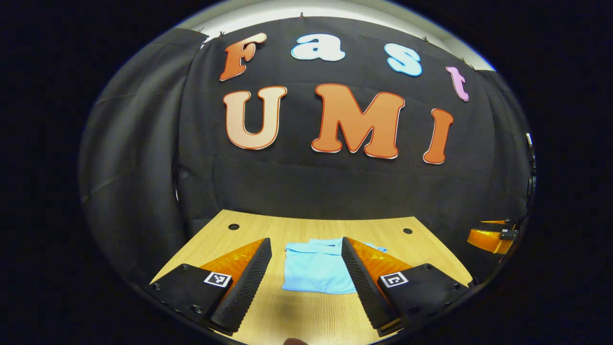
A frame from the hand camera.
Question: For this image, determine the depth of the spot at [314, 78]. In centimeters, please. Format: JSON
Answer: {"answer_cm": 50.9}

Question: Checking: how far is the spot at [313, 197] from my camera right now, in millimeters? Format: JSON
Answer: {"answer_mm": 701}

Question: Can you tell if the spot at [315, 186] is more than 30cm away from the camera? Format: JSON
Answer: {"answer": true}

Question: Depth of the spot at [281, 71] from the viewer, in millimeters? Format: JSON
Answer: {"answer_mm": 508}

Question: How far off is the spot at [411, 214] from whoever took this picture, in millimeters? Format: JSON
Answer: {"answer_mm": 696}

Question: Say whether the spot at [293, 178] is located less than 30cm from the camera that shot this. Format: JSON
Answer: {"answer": false}

